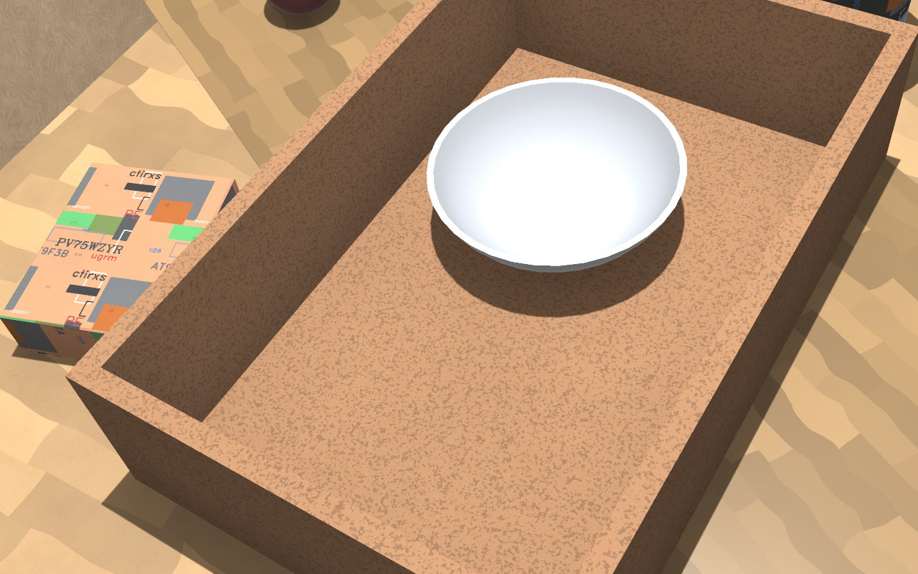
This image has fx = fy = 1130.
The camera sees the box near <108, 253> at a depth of 0.497 m.
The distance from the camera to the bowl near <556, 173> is 0.524 m.
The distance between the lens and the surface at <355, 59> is 0.601 m.
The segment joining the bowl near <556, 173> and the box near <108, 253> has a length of 0.206 m.
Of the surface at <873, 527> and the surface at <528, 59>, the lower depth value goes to the surface at <873, 527>.
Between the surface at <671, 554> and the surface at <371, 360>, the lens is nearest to the surface at <671, 554>.
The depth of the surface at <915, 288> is 0.471 m.
